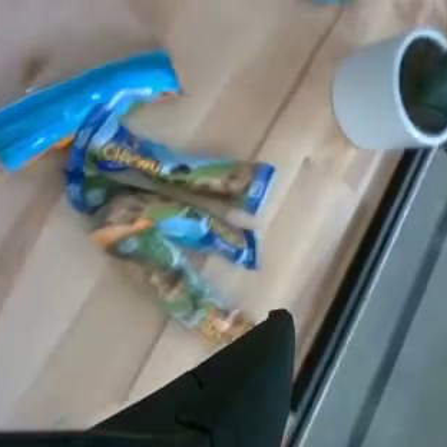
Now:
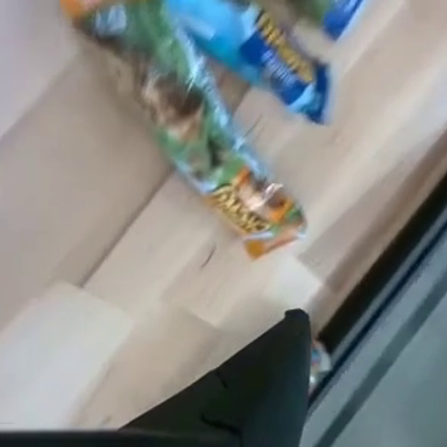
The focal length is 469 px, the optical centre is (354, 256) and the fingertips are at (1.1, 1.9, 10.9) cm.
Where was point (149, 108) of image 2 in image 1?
[154, 286]
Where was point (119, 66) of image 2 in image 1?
[134, 267]
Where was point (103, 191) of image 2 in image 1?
[129, 341]
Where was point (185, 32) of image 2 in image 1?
[167, 238]
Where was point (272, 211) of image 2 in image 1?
[235, 328]
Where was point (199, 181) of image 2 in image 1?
[187, 321]
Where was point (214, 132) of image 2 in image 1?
[192, 290]
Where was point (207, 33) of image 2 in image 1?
[178, 235]
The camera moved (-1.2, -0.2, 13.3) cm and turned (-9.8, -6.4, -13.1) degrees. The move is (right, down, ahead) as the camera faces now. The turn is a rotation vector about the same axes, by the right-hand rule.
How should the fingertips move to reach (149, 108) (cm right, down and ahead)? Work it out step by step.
Match in image 1: (154, 286)
Lens distortion: small
Without the rotation = (154, 286) rotated by (9.8, 6.4, 13.1) degrees = (219, 167)
Shift in x = 219 − 149 = 70 px
Pixels from centre = 219 − 354 = -135 px
Depth = (focal length × move right − pixels from centre × move ahead) ÷ shift = (469 × (-1.2) − (-135) × 13.3) ÷ 70 = (-562.8 − (-1795.5)) ÷ 70 = 1232.7 ÷ 70 = 17.6 cm
Right of the camera = (x − centre x) × depth ÷ focal length = (149 − 354) × 17.6 ÷ 469 = -7.7 cm
Down from the camera = (y − centre y) × depth ÷ focal length = (108 − 256) × 17.6 ÷ 469 = -5.6 cm
From the fingertips = (right, down, depth) − fingertips = (-7.7, -5.6, 17.6) − (1.1, 1.9, 10.9) = (-8.8, -7.5, 6.7) cm
Between the fingers? no
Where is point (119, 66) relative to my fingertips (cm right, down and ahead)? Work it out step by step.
Match in image 1: (134, 267)
Lens distortion: small
Without the rotation = (134, 267) rotated by (9.8, 6.4, 13.1) degrees = (203, 145)
Shift in x = 203 − 119 = 84 px
Pixels from centre = 203 − 354 = -151 px
Depth = (focal length × move right − pixels from centre × move ahead) ÷ shift = (469 × (-1.2) − (-151) × 13.3) ÷ 84 = (-562.8 − (-2008.3)) ÷ 84 = 1445.5 ÷ 84 = 17.2 cm
Right of the camera = (x − centre x) × depth ÷ focal length = (119 − 354) × 17.2 ÷ 469 = -8.6 cm
Down from the camera = (y − centre y) × depth ÷ focal length = (66 − 256) × 17.2 ÷ 469 = -7.0 cm
From the fingertips = (right, down, depth) − fingertips = (-8.6, -7.0, 17.2) − (1.1, 1.9, 10.9) = (-9.7, -8.9, 6.3) cm
Between the fingers? no
